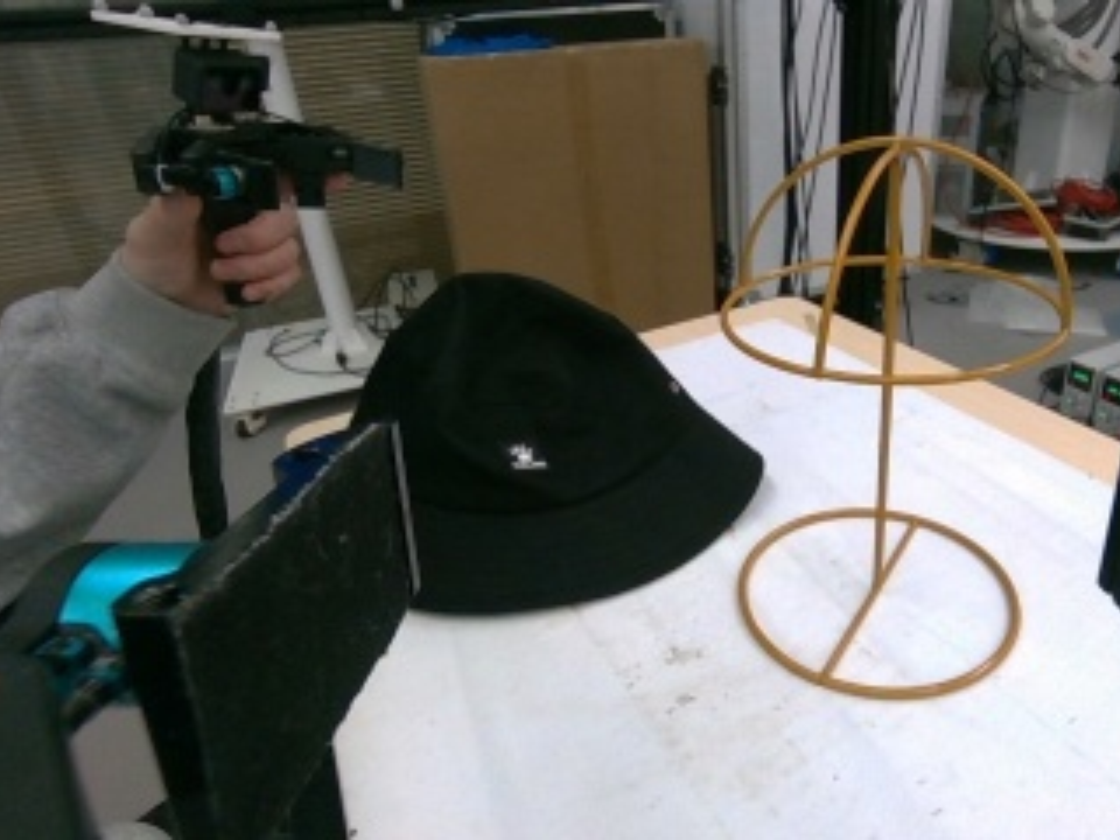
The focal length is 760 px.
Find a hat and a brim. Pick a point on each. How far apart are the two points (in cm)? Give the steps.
Hat: pixel (579, 477), depth ≈ 49.5 cm
Brim: pixel (509, 565), depth ≈ 46.5 cm
Gap in the image plane ≈ 6.5 cm
Depth gap = 49.5 − 46.5 = 3.0 cm
Distance = √(gap in the image plane² + depth gap²) = √(6.5² + 3.0²) = 7.2 cm
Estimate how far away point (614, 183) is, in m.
2.32
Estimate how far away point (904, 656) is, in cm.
40.3
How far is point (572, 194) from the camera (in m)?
2.28
